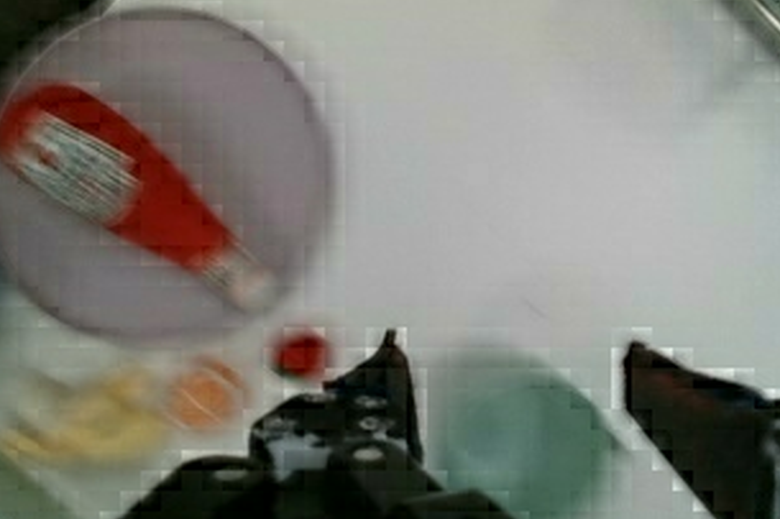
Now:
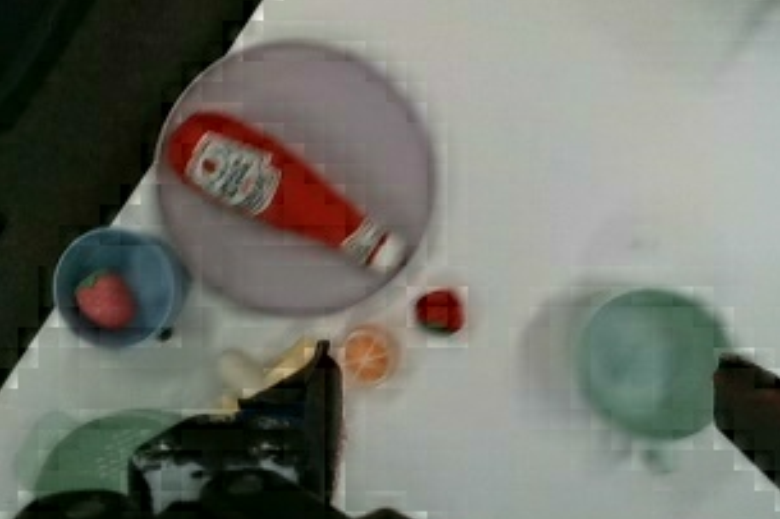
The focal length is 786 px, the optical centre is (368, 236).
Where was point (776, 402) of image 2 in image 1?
on the gripper
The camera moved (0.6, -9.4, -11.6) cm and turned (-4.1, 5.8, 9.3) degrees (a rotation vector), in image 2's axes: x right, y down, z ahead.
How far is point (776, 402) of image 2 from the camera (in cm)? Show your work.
Match in image 1: it moves with the camera, so can't triangulate
Depth by eye ≈ 14.8 cm
